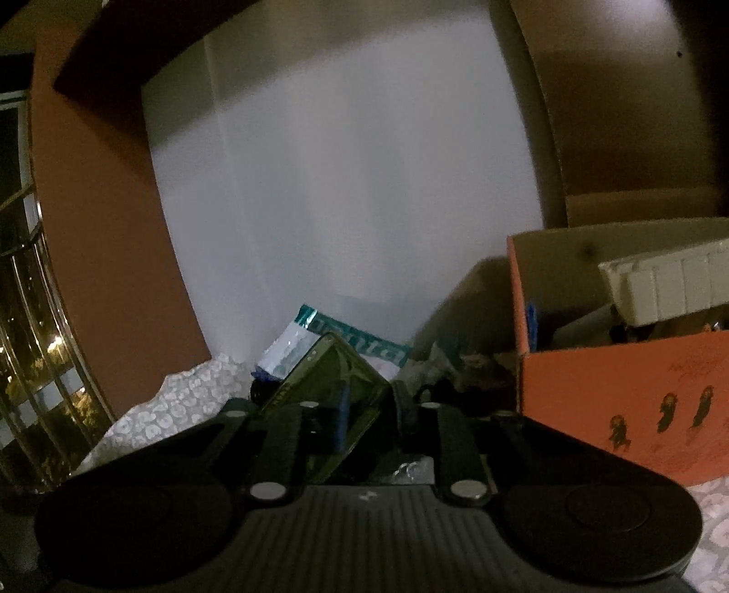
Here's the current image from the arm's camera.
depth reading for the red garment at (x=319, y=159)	Not in the image.
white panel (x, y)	(x=342, y=183)
